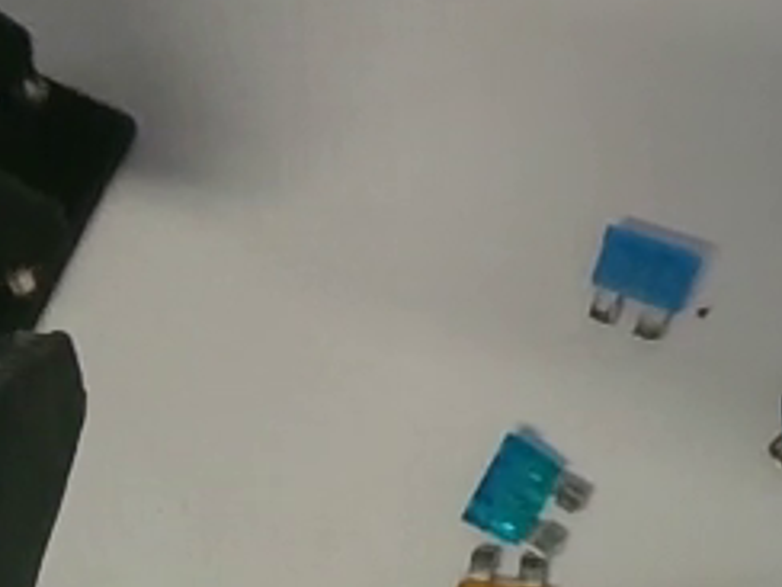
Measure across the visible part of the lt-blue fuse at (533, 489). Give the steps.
Physical size ≈ 1.9 cm
Edges: (505, 541), (554, 454)
Size in the image = √((554 − 505)² + (541 − 454)²) = 100 px
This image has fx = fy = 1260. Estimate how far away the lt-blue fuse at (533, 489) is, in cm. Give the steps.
Depth = focal length × physical size ÷ size in the image = 1260 × 1.9 ÷ 100 = 23.9 cm
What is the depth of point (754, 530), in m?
0.222
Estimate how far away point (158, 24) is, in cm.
30.6
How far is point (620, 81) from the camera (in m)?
0.256
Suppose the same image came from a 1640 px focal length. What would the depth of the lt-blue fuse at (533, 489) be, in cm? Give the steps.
Depth = focal length × physical size ÷ size in the image = 1640 × 1.9 ÷ 100 = 31.2 cm
